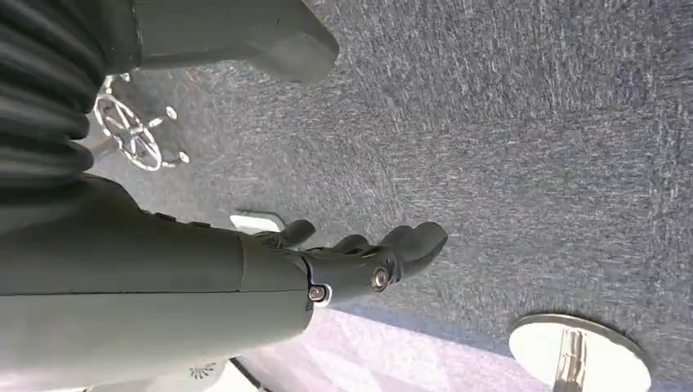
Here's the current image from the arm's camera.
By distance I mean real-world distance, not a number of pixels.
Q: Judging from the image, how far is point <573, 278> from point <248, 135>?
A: ~0.88 m.
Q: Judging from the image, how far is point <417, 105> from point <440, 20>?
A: ~0.16 m.
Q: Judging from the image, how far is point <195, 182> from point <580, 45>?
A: ~1.22 m.
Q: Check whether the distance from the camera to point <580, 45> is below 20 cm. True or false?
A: False.
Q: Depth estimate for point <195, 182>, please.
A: ~1.31 m.
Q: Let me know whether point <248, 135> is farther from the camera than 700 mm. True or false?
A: True.
